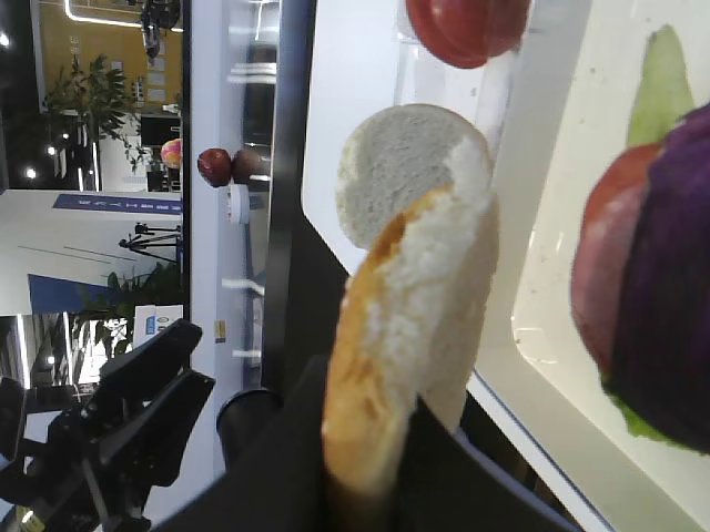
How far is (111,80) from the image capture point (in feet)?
14.765

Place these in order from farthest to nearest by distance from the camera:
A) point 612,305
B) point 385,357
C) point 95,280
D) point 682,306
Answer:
1. point 95,280
2. point 612,305
3. point 682,306
4. point 385,357

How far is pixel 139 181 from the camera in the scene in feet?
15.083

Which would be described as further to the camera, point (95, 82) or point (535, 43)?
point (95, 82)

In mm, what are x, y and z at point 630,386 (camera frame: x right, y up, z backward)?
(76, -38, -152)

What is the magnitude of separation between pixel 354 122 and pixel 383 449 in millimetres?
468

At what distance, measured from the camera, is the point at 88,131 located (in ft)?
14.978

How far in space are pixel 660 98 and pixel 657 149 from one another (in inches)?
1.06

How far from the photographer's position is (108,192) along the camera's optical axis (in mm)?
4255

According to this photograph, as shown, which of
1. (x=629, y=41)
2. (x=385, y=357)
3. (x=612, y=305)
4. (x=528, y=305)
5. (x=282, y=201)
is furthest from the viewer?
(x=282, y=201)

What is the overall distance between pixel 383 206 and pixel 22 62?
17.415 feet

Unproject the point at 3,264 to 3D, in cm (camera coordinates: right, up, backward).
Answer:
(-266.1, -11.3, -410.5)

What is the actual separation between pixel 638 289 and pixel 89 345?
4667 mm

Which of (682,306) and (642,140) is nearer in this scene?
(682,306)

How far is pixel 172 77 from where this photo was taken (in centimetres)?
449.1

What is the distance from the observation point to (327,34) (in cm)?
60.6

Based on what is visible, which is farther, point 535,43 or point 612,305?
point 535,43

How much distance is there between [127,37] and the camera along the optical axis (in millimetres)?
4451

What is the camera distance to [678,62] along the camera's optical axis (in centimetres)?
15.8

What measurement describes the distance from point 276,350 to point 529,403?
2.241 feet

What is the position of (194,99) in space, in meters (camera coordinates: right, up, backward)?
(-0.402, 0.370, -1.341)

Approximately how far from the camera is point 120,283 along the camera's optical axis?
4138mm

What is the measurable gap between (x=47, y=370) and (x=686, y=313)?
4956 mm
